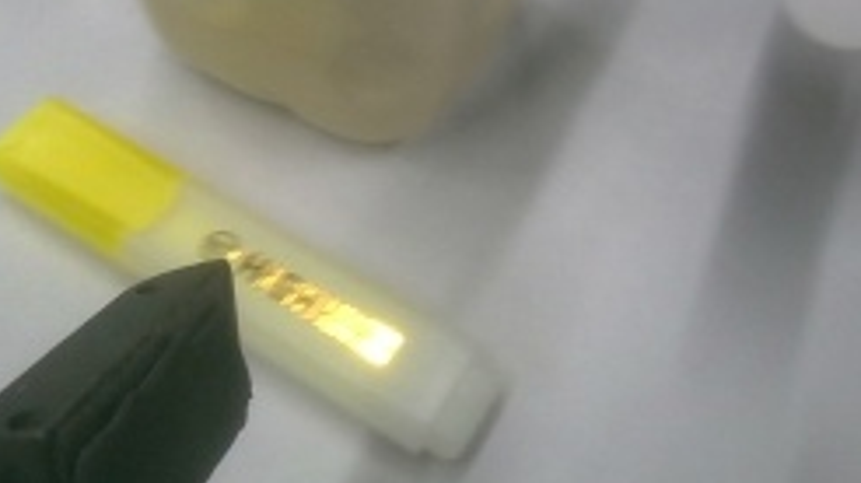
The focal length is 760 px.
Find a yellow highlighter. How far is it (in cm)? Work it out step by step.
Location: (358, 348)
Edge pixels: (12, 129), (480, 423)
Apparent size = sqrt((480 - 12)**2 + (423 - 129)**2) = 553 px
True size ~ 12.0 cm
Distance from the camera = focal length * true size / apparent size = 760 * 12.0 / 553 = 16.5 cm
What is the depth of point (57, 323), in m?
0.16
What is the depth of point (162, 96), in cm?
19.0
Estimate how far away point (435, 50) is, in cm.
15.8
